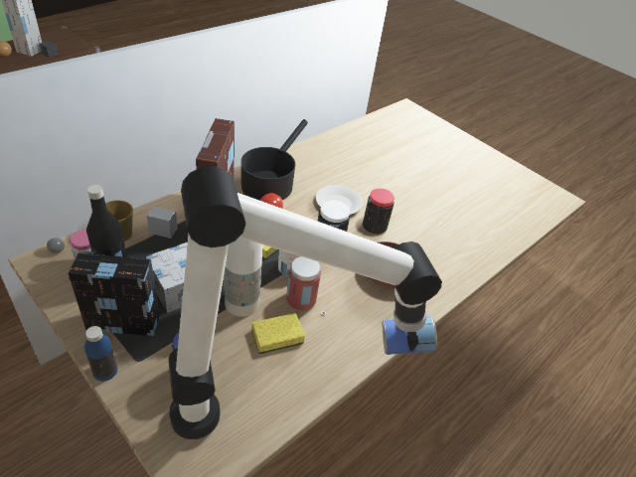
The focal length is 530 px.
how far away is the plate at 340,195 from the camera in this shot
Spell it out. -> one hundred seventy-one centimetres
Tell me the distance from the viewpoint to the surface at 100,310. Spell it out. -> one hundred eighteen centimetres
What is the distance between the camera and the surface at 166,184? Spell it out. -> one hundred eighty-eight centimetres
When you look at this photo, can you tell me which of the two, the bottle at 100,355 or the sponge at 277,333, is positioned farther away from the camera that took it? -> the sponge
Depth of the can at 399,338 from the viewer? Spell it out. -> one hundred ten centimetres
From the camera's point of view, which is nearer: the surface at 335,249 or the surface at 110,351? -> the surface at 335,249
